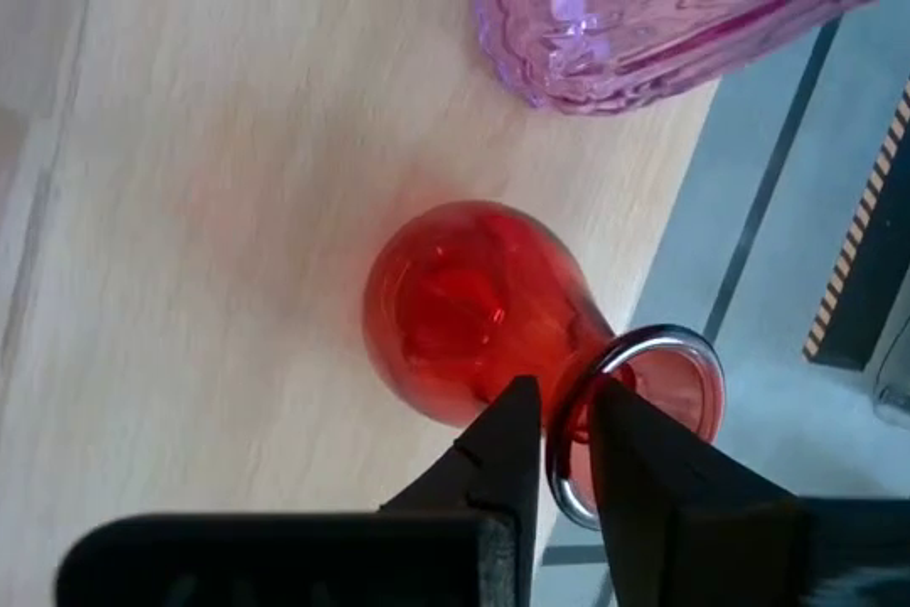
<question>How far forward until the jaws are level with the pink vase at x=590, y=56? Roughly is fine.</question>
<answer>Roughly 60 millimeters</answer>
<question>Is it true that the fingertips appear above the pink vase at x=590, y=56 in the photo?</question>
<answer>No</answer>
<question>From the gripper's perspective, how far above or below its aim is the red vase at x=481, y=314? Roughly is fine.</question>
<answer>5 millimeters up</answer>
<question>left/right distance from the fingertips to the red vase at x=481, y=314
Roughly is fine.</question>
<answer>19 millimeters to the left</answer>
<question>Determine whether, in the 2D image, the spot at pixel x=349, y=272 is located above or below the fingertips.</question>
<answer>Above</answer>
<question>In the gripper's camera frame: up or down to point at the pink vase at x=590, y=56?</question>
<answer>Up</answer>
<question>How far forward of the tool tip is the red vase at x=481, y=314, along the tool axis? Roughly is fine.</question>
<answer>Roughly 32 millimeters</answer>
